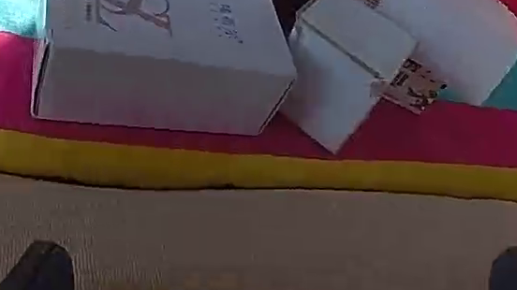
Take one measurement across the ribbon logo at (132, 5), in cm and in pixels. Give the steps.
Physical size ≈ 2.5 cm
Opposite edges: (92, 3), (169, 8)
Size in pixels = √((169 − 92)² + (8 − 3)²) = 77 px
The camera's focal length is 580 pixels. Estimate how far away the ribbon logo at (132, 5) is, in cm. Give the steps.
Depth = focal length × physical size ÷ size in pixels = 580 × 2.5 ÷ 77 = 18.8 cm
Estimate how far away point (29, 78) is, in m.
0.183
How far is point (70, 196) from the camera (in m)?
0.167
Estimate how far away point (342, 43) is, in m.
0.197
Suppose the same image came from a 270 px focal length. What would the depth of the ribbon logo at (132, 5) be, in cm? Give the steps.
Depth = focal length × physical size ÷ size in pixels = 270 × 2.5 ÷ 77 = 8.8 cm
